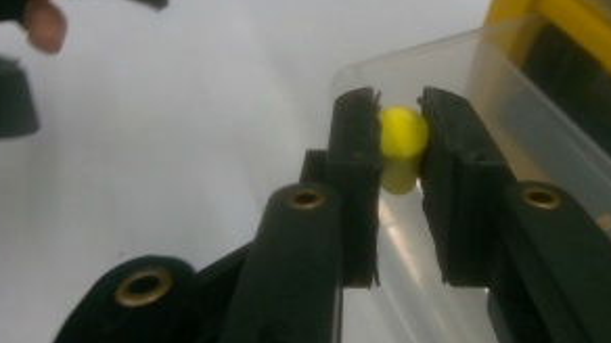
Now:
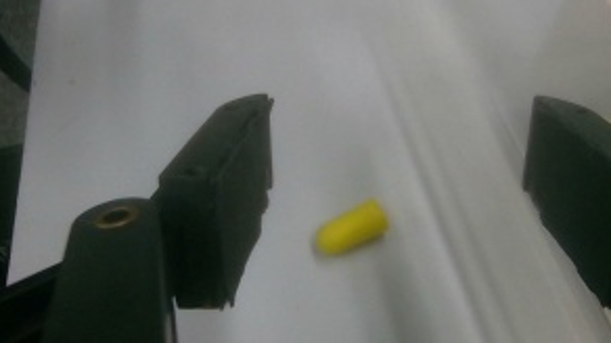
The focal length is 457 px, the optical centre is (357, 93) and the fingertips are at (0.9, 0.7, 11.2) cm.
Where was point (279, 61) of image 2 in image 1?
[170, 185]
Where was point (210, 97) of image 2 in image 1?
[113, 220]
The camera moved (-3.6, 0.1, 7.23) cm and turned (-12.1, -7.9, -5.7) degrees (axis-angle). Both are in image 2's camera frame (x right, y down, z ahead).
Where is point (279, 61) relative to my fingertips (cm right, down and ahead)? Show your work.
Match in image 1: (170, 185)
Lens distortion: small
Corrected for the turn = (170, 185) rotated by (12.1, 7.9, 5.7) degrees = (239, 71)
Disparity in x = 239 - 279 = -40 px
Pixels from centre = 239 - 357 = -118 px
Depth = (focal length * move right - pixels from centre * move ahead) / disparity = (457 * (-3.6) - (-118) * 7.23) / (-40) = (-1645.2 - (-853.14)) / (-40) = -792.06 / (-40) = 19.8 cm
Right of the camera = (x - centre x) * depth / focal length = (279 - 357) * 19.8 / 457 = -3.4 cm
Down from the camera = (y - centre y) * depth / focal length = (61 - 93) * 19.8 / 457 = -1.4 cm
Offset = (right, down, depth) - fingertips = (-3.4, -1.4, 19.8) - (0.9, 0.7, 11.2) = (-4.3, -2.1, 8.6) cm
If I closed now, would that point be between the fingertips? no
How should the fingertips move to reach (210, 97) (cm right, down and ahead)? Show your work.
Match in image 1: (113, 220)
Lens distortion: small, but the point shifts too little to triangulate reliably
Depth by eye ≈ 18.8 cm
Right of the camera = (x - centre x) * depth / focal length = (210 - 357) * 18.8 / 457 = -6.0 cm
Down from the camera = (y - centre y) * depth / focal length = (97 - 93) * 18.8 / 457 = 0.2 cm
Offset = (right, down, depth) - fingertips = (-6.0, 0.2, 18.8) - (0.9, 0.7, 11.2) = (-6.9, -0.5, 7.6) cm
If I closed now, would that point be between the fingertips? no
